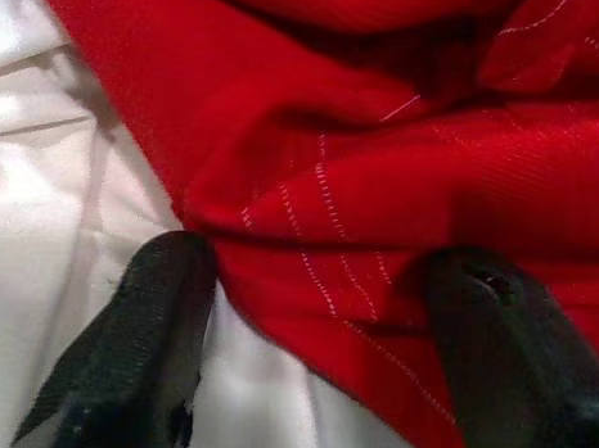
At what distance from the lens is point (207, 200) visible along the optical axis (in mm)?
94

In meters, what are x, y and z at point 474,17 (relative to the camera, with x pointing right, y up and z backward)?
(0.031, 0.037, -0.093)

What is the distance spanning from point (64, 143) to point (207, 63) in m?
0.04

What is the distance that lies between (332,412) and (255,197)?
0.151ft

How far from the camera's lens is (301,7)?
98mm

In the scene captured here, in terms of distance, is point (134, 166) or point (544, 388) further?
point (134, 166)

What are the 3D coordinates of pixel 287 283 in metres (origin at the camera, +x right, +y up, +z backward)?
(-0.003, -0.012, -0.102)

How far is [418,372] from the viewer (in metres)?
0.10

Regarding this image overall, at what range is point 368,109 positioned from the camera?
0.324 feet

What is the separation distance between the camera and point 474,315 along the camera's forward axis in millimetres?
81

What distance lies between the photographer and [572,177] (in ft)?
0.27

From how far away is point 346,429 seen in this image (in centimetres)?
10.3

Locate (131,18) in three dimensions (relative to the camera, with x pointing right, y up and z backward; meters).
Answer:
(-0.033, 0.041, -0.101)

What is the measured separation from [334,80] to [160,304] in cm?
5.6

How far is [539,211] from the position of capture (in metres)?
0.09

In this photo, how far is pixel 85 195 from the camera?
11.4 cm

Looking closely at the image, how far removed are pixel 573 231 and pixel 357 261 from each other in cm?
3.7

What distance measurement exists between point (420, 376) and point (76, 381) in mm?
66

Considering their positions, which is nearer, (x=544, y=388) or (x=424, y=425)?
(x=544, y=388)

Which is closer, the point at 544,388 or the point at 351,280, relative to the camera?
the point at 544,388

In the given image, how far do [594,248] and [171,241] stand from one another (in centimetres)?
7.2
